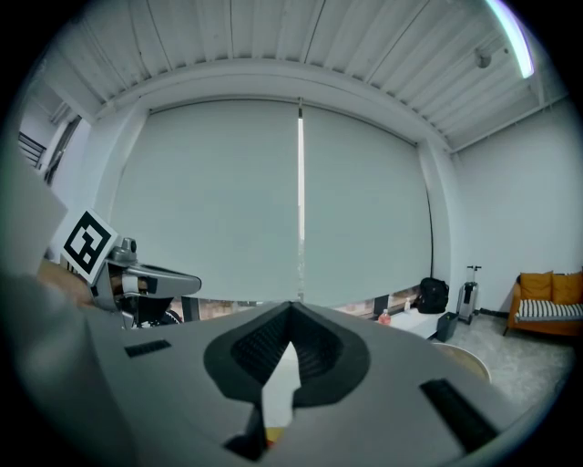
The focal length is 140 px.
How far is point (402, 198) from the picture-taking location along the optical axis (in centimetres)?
123.2

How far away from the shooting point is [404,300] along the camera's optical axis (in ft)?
4.18

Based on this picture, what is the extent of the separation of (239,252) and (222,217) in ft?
0.86

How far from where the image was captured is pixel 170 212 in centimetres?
79.0

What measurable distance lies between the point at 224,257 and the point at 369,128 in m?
1.96

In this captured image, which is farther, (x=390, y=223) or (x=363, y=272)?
(x=390, y=223)

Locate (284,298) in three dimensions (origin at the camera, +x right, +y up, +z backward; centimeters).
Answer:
(-6.6, -44.3, -89.2)

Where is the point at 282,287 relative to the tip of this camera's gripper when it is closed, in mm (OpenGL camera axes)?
(-71, -311, -792)

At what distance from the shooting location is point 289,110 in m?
1.05

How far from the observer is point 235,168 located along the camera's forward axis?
2.991ft

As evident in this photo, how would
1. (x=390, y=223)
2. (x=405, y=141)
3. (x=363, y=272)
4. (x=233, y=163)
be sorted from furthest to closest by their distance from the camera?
(x=405, y=141), (x=390, y=223), (x=363, y=272), (x=233, y=163)

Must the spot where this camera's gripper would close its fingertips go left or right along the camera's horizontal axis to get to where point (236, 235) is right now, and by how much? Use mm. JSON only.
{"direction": "left", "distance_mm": 379}

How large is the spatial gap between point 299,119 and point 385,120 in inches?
44.80

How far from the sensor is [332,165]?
1063 mm

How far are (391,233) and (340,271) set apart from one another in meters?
0.66

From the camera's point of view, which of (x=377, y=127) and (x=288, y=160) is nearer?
(x=288, y=160)

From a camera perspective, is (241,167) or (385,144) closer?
(241,167)

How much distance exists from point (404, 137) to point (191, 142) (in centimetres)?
248.9

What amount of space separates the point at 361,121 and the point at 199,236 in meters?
1.97

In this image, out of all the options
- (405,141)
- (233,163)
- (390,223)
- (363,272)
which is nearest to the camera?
(233,163)

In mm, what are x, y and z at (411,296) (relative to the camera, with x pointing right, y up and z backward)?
(1416, -757, -1275)

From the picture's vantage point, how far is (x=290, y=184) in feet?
3.21

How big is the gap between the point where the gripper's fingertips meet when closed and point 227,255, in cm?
86.6

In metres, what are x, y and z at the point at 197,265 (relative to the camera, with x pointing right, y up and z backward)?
(-0.655, -0.212, -0.801)

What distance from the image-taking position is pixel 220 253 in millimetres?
843

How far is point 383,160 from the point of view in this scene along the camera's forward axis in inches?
48.04

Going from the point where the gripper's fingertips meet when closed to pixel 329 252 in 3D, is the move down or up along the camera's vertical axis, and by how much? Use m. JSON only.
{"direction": "down", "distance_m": 0.078}
